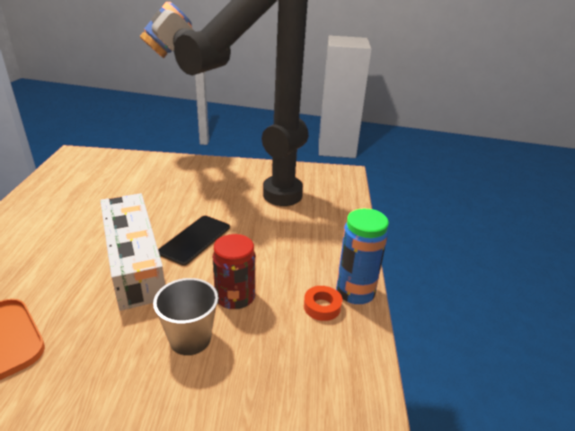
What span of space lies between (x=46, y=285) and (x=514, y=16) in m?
3.387

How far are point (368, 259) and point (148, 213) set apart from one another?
47.8cm

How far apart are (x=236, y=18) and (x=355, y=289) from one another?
483mm

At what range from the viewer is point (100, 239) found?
0.838m

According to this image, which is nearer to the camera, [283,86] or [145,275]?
[145,275]

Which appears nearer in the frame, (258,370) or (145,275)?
(258,370)

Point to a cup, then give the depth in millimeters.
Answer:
(187, 307), 660 millimeters

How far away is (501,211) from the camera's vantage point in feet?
8.677

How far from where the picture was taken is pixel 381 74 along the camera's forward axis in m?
3.487

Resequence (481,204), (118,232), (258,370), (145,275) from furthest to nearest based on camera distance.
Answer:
(481,204) → (118,232) → (145,275) → (258,370)

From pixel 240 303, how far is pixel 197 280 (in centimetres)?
8.8

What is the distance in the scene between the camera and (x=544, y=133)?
344.7 centimetres

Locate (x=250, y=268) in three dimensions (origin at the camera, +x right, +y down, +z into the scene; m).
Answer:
(-0.055, 0.079, 0.668)

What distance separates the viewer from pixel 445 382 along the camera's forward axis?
5.384 feet

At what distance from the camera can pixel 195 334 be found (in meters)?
0.599

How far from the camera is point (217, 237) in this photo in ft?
2.788

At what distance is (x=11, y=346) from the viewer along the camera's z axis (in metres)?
0.625

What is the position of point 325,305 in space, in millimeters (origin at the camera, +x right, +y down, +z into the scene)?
(59, 139, 695)
